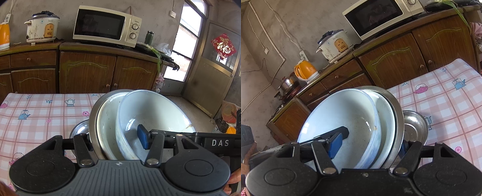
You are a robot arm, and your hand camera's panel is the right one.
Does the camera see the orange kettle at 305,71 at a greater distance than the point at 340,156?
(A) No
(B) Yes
B

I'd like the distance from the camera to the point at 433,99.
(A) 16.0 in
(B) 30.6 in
A

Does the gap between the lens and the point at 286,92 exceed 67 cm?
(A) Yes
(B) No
A

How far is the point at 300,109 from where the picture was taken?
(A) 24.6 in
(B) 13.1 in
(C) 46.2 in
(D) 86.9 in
C

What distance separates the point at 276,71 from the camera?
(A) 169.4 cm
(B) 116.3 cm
A

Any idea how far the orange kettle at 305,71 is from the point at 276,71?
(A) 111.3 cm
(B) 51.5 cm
A

